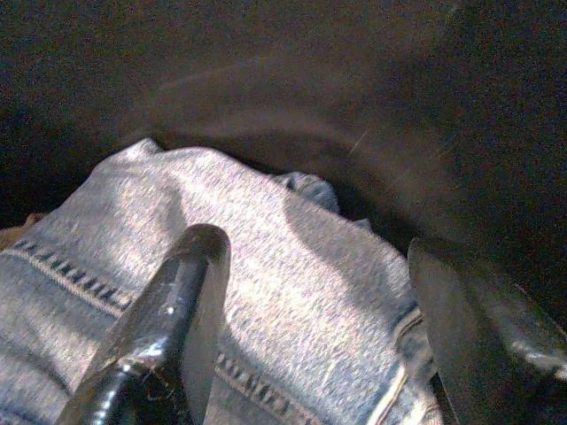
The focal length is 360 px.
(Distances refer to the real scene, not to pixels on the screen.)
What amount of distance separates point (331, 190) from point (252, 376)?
0.325 feet

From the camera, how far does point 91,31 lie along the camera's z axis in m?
0.150

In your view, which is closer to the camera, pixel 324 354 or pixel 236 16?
pixel 236 16

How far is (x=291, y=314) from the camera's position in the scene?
0.172m

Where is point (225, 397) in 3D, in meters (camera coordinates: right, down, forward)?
(-0.027, 0.085, 0.163)

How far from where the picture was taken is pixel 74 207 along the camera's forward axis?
207 millimetres

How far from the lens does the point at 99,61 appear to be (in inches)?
6.44

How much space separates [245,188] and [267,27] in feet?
0.271

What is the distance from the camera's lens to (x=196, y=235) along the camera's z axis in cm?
8.9

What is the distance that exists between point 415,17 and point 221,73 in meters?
0.088

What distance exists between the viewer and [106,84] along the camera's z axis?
175 mm

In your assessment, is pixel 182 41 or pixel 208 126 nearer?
pixel 182 41

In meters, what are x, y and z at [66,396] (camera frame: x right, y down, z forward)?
(-0.081, 0.070, 0.134)

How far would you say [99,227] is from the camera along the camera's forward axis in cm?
19.5

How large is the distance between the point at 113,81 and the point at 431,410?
0.662 ft

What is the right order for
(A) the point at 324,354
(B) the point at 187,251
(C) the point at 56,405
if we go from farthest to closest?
(A) the point at 324,354
(C) the point at 56,405
(B) the point at 187,251

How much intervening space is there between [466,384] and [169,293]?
61 mm

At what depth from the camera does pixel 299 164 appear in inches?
7.44

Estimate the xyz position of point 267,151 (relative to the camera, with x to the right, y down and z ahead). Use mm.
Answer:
(-9, -31, 192)

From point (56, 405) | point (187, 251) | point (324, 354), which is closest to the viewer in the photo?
point (187, 251)

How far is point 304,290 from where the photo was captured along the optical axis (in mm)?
170

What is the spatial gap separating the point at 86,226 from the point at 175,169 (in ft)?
0.187
